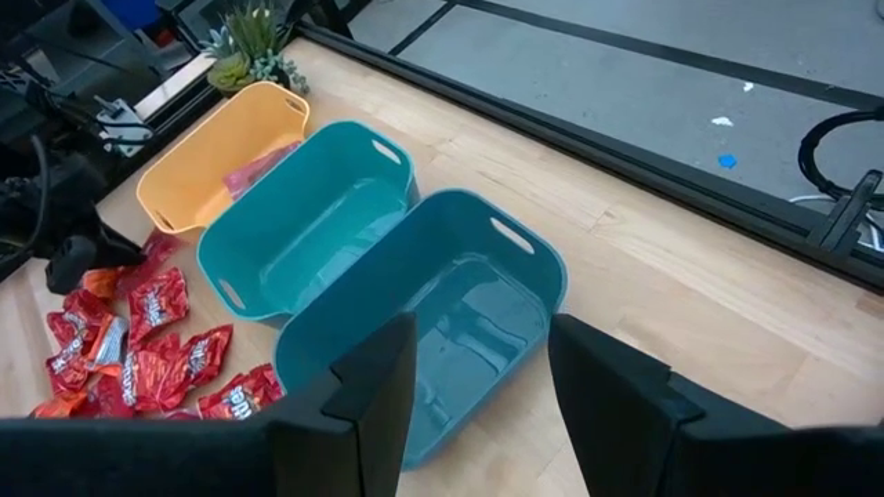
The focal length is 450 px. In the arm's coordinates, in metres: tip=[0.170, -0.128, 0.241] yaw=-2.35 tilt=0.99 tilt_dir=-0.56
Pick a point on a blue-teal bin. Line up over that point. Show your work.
Blue-teal bin: at (459, 268)
Going straight down, the gripper lands at: (572, 470)
Gap right in the picture ≈ -0.075 m
Gap up in the picture ≈ 0.171 m
Picture right, in the arm's axes = (cos(yaw), sin(yaw)) = (cos(-2.35), sin(-2.35)) = (-0.703, -0.711)
Picture up, in the arm's axes = (-sin(yaw), cos(yaw)) = (0.711, -0.703)
Move = gap right × picture right + gap up × picture up = -0.075 × (-0.703, -0.711) + 0.171 × (0.711, -0.703) = (0.174, -0.067) m
New position = tip + move = (0.170, -0.128) + (0.174, -0.067) = (0.344, -0.195) m
Length of the move = √(0.174² + (-0.067)²) = 0.186 m
Lined up to begin with (within 0.02 m)? 0.186 ≥ 0.02, so no
